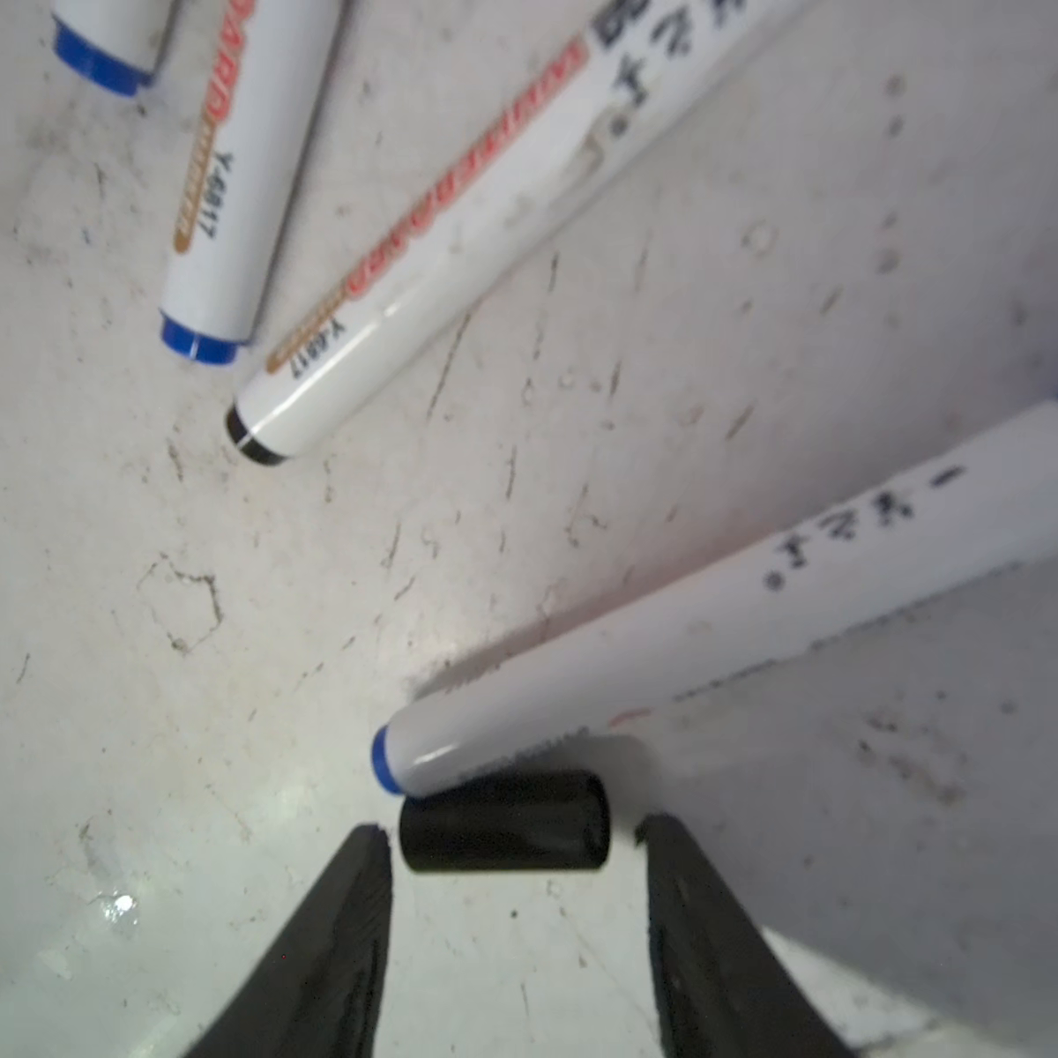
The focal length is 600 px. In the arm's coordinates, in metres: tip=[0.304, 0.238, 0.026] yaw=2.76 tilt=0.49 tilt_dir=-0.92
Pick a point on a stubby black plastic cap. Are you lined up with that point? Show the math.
Stubby black plastic cap: pixel (506, 821)
Spot straight below the gripper: (505, 851)
Offset right in the image ~ -0.001 m
Offset up in the image ~ 0.004 m
Image right, in the arm's axes = (cos(yaw), sin(yaw)) = (cos(2.76), sin(2.76)) = (-0.928, 0.372)
Image up, in the arm's axes = (-sin(yaw), cos(yaw)) = (-0.372, -0.928)
Move = offset right * image right + offset up * image up = -0.001 * (-0.928, 0.372) + 0.004 * (-0.372, -0.928) = (-0.001, -0.004) m
Goal = tip + move = (0.304, 0.238) + (-0.001, -0.004) = (0.303, 0.234) m
Length of the move = sqrt((-0.001)**2 + (-0.004)**2) = 0.004 m
Lined up (within 0.02 m)? 0.004 < 0.02, so yes
